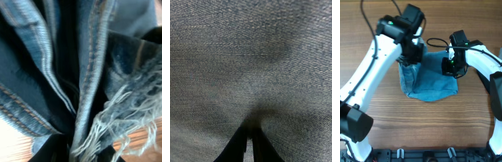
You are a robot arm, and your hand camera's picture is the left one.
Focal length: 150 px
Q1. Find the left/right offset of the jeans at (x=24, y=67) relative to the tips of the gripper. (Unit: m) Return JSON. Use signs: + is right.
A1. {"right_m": -0.087}

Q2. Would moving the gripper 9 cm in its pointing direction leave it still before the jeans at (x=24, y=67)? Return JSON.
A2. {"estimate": true}

